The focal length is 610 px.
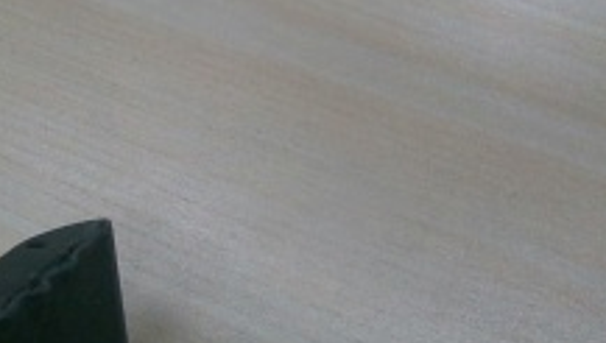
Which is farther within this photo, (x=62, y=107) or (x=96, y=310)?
(x=62, y=107)

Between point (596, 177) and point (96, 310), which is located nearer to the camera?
point (96, 310)

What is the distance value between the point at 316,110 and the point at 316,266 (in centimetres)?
3.3

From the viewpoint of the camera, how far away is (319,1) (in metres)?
0.138

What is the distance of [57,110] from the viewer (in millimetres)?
127

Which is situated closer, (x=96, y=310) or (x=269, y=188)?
(x=96, y=310)

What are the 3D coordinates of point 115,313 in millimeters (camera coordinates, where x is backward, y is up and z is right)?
(-82, -19, -25)

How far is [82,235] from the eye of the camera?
0.254 ft

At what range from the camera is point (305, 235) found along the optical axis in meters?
0.110

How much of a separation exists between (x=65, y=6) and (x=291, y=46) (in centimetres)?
5.2

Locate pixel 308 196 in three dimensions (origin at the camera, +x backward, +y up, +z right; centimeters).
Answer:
(-11.4, -0.5, 0.1)

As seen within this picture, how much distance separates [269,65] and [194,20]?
0.021 meters

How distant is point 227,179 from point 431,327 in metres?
0.047

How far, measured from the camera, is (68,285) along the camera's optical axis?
72 millimetres

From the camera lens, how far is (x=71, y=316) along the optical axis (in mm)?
72

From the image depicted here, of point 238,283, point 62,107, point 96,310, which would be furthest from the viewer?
point 62,107

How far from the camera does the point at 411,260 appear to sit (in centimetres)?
10.7

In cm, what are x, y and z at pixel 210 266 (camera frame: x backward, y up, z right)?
(-10.9, -1.7, -1.6)

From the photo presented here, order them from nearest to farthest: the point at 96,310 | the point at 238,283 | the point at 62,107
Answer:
the point at 96,310, the point at 238,283, the point at 62,107

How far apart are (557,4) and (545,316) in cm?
7.2

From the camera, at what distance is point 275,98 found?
0.411 feet

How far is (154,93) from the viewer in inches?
5.04
